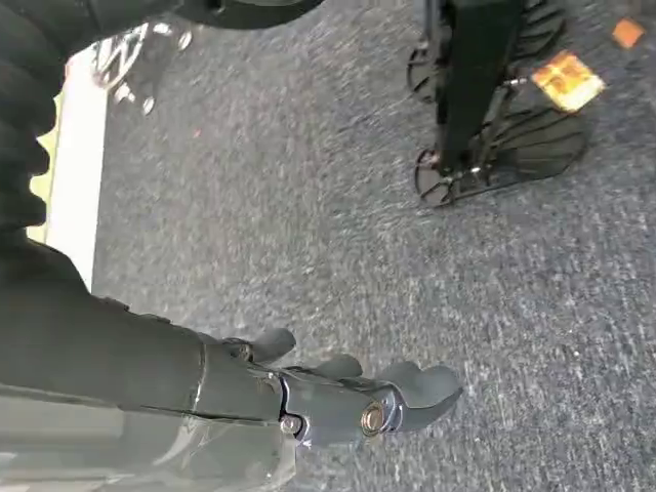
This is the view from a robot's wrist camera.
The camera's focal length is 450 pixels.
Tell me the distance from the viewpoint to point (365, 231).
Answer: 70 cm.
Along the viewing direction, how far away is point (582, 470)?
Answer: Estimated at 48 cm.
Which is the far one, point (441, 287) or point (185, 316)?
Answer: I'd go with point (185, 316).
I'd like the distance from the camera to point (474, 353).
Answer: About 57 cm.
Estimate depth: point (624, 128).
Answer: It's 52 cm away.
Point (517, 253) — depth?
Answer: 57 cm.
